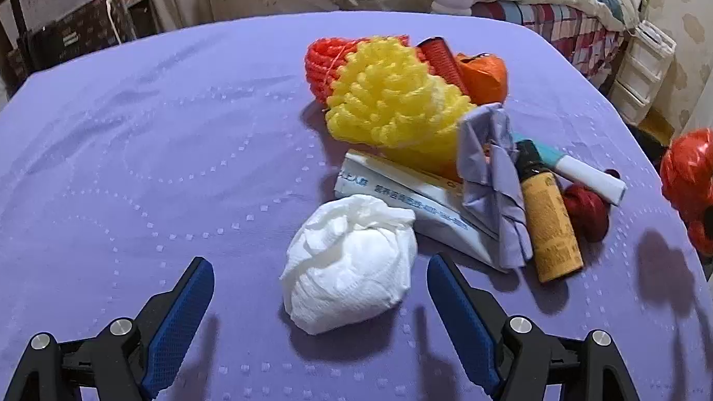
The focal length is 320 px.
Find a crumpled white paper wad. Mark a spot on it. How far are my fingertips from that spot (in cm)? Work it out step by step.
Where the fingertips would meet: at (318, 260), depth ≈ 13.1 cm
Crumpled white paper wad: at (349, 262), depth ≈ 10.4 cm
Ahead = object depth - fingertip depth = 10.4 - 13.1 = -2.7 cm
Right of the fingertips ≈ 1.1 cm
Down from the fingertips ≈ -0.6 cm
Distance = √(ahead² + right² + down²) = √((-2.7)² + 1.1² + (-0.6)²) = 3.0 cm
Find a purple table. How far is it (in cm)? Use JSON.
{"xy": [108, 151], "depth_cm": 20.1}
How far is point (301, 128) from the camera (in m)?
0.20
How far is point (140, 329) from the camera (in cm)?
6.9
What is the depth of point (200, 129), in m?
0.21
